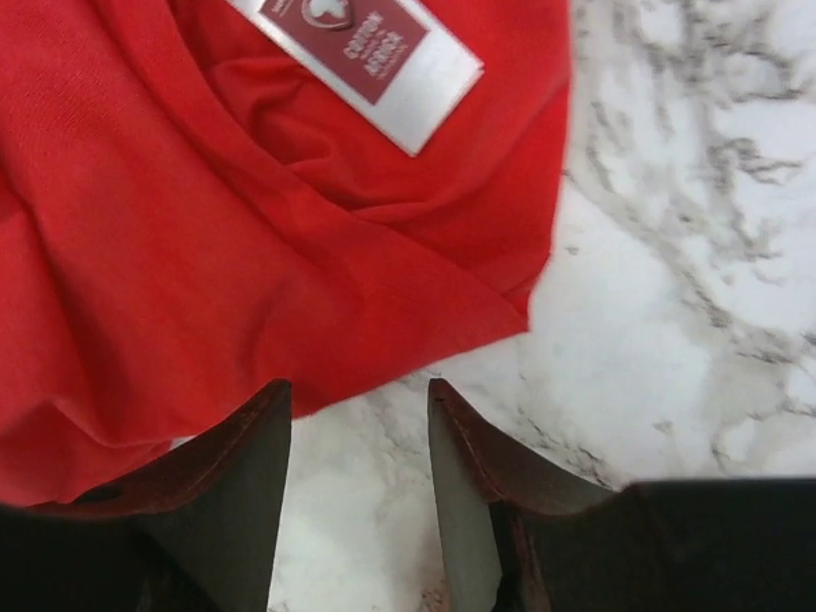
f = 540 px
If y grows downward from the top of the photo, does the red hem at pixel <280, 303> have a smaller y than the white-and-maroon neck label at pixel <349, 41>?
no
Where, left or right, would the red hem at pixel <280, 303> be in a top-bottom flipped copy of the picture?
left
